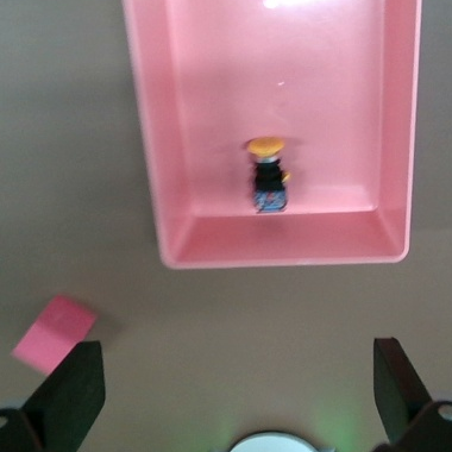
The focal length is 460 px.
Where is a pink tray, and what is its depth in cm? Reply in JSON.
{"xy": [272, 5], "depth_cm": 46.4}
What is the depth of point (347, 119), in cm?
50.1
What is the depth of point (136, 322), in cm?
60.8
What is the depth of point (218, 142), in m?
0.519
